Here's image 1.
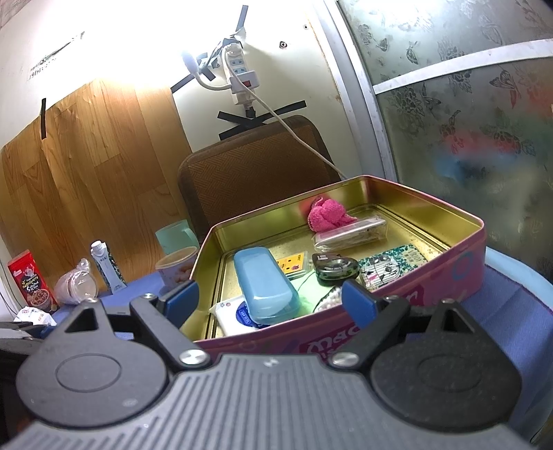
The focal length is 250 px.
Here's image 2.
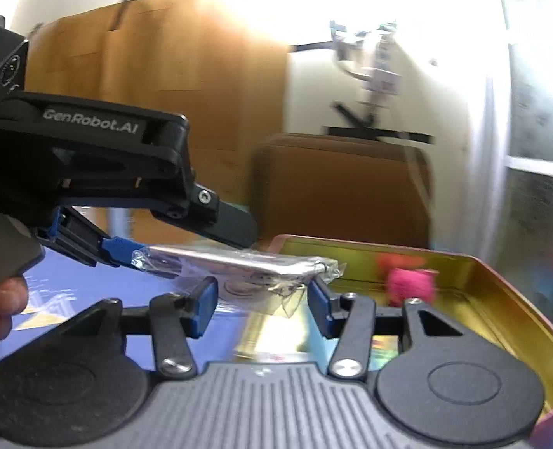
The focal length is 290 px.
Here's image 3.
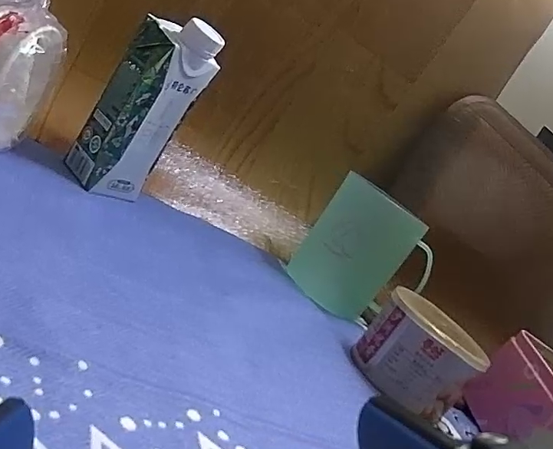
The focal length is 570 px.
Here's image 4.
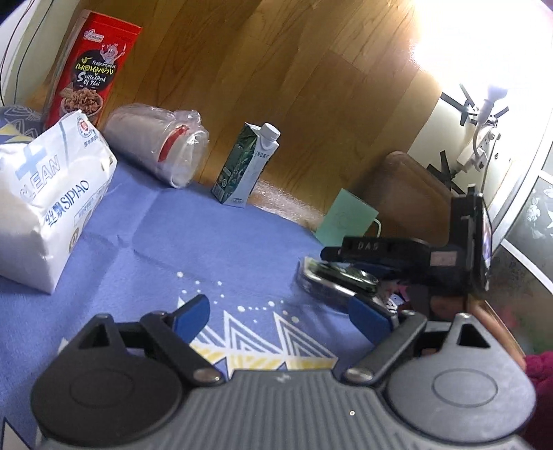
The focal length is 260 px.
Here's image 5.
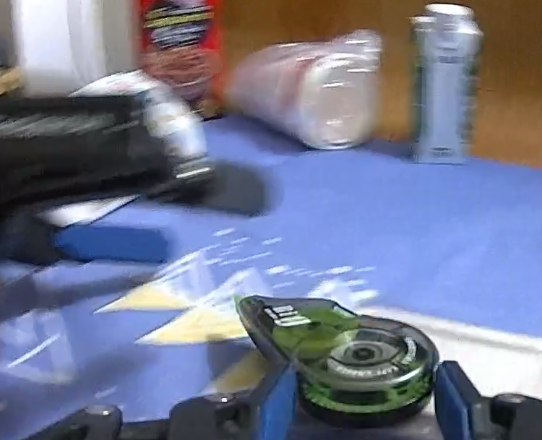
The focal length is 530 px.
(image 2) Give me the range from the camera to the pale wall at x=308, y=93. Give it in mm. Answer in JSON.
{"estimate_mm": 511}
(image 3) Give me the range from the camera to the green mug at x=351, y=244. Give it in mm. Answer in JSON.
{"estimate_mm": 439}
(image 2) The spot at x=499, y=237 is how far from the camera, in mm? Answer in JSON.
{"estimate_mm": 466}
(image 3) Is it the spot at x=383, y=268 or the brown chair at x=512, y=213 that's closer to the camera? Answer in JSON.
{"estimate": "spot at x=383, y=268"}
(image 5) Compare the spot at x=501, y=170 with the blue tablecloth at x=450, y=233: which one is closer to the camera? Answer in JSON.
{"estimate": "blue tablecloth at x=450, y=233"}
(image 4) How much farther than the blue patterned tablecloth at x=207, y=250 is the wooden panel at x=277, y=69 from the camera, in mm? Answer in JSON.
{"estimate_mm": 130}
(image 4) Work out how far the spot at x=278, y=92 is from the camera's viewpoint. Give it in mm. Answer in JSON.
{"estimate_mm": 391}
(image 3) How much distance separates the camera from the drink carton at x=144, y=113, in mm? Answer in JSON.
{"estimate_mm": 347}
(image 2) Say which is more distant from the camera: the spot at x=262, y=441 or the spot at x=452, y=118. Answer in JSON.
{"estimate": "spot at x=452, y=118"}
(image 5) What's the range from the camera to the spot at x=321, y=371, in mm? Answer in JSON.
{"estimate_mm": 132}
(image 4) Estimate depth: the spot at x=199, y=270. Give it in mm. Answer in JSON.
{"estimate_mm": 206}
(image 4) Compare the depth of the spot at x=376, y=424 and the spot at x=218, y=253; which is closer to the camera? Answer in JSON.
{"estimate": "spot at x=376, y=424"}
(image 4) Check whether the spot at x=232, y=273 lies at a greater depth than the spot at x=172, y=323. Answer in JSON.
{"estimate": true}
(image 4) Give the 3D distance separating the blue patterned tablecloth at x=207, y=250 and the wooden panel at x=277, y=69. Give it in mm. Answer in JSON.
{"estimate_mm": 327}
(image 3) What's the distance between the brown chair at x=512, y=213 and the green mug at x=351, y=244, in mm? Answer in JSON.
{"estimate_mm": 225}
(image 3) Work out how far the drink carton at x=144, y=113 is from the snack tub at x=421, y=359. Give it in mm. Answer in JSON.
{"estimate_mm": 229}
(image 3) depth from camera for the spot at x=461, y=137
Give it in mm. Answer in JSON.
{"estimate_mm": 514}
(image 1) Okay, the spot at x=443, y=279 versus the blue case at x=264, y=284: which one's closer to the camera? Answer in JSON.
{"estimate": "spot at x=443, y=279"}
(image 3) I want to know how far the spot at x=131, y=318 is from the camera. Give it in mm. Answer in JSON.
{"estimate_mm": 250}
